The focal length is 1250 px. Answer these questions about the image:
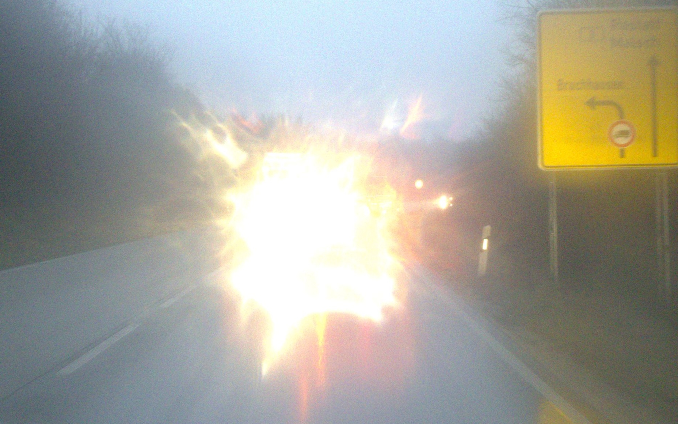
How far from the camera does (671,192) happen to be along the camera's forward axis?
19.5 meters

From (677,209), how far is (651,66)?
2.25 metres

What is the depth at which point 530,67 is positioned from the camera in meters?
19.7

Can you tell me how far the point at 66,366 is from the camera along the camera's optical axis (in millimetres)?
10718

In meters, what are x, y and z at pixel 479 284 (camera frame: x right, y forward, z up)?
(2.22, 19.81, -1.14)

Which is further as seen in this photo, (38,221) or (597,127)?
(38,221)

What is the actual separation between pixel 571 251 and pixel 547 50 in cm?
317

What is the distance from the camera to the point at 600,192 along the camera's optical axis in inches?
773

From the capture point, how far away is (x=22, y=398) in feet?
30.2

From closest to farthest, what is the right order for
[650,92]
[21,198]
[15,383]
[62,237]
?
[15,383] < [650,92] < [62,237] < [21,198]

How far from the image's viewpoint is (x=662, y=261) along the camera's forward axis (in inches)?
770

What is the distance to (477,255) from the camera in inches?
779

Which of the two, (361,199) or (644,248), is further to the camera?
(361,199)

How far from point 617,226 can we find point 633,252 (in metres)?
0.46

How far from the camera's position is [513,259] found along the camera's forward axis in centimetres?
1973

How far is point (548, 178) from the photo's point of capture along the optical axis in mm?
19682

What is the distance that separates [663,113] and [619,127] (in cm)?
73

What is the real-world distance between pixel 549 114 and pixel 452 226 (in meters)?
2.31

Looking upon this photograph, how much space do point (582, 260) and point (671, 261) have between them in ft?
4.52

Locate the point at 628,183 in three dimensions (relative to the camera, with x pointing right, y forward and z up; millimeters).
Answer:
(4531, 19616, 445)

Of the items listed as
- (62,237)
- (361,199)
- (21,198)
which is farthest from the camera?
(21,198)

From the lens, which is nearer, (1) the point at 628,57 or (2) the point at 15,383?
(2) the point at 15,383

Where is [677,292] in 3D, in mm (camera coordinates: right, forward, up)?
(5306, 19603, -1250)
